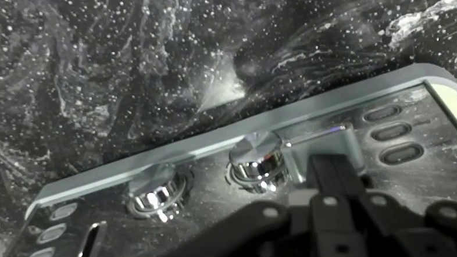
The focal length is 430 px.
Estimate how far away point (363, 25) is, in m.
0.22
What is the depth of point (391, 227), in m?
0.11
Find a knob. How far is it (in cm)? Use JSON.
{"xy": [157, 186], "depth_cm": 20.5}
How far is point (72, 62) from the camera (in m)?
0.23
